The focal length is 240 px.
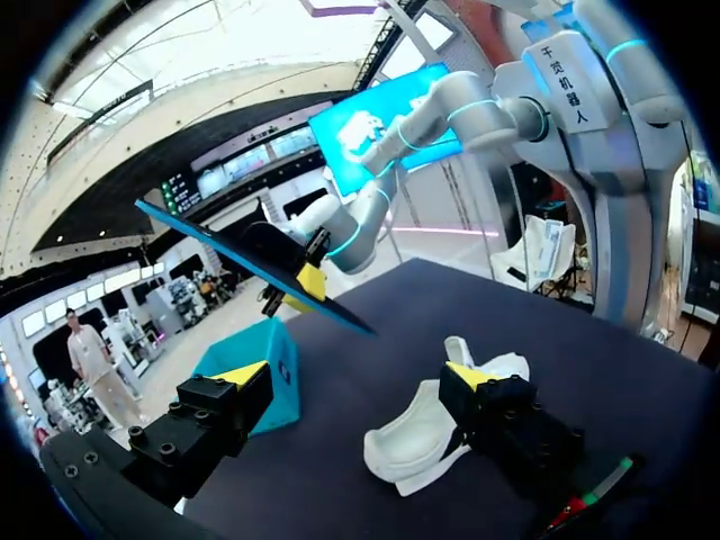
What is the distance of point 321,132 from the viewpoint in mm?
1430

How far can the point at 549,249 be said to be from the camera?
3.742 ft

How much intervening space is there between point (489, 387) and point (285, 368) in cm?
56.5

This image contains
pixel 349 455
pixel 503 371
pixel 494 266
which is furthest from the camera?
pixel 494 266

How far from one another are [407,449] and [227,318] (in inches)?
217.81

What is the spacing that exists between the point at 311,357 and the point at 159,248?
751.8cm

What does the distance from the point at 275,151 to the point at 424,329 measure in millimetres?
6628

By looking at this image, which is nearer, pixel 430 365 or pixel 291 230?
pixel 291 230

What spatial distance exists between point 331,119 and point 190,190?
606.3 cm

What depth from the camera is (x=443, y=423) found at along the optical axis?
0.775 ft

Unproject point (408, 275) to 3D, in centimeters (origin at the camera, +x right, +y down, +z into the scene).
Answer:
(21.5, -0.3, 98.8)

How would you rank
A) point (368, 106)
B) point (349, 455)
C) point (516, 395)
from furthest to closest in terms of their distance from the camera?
point (368, 106) > point (349, 455) > point (516, 395)

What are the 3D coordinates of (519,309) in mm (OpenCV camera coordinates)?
(392, 83, 479)

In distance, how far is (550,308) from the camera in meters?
0.417

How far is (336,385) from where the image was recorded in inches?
20.65

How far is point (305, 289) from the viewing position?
0.214 metres

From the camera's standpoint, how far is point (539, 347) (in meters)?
0.351

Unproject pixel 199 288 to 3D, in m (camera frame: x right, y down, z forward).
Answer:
(-4.617, 0.371, 5.852)

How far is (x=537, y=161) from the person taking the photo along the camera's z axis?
48.6 centimetres

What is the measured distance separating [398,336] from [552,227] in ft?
4.374

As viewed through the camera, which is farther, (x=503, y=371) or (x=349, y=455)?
(x=349, y=455)

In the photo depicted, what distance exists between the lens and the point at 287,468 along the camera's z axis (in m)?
0.321

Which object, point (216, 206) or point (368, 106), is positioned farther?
point (216, 206)
